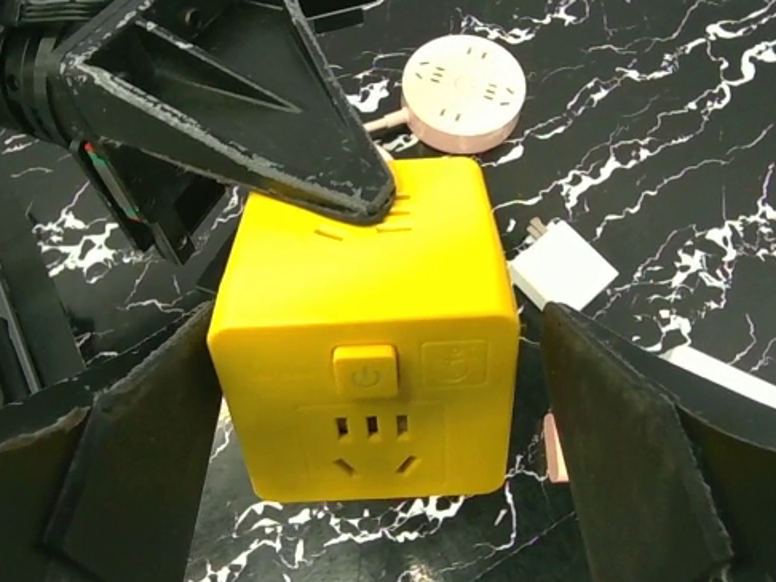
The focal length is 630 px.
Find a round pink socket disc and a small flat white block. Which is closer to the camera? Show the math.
Round pink socket disc: pixel (462, 88), depth ≈ 50.5 cm
Small flat white block: pixel (564, 269), depth ≈ 43.9 cm
Comparison: 43.9 < 50.5
Closer to the camera: small flat white block
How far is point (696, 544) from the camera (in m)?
0.074
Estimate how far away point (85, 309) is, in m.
0.461
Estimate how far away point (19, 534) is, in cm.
6.7
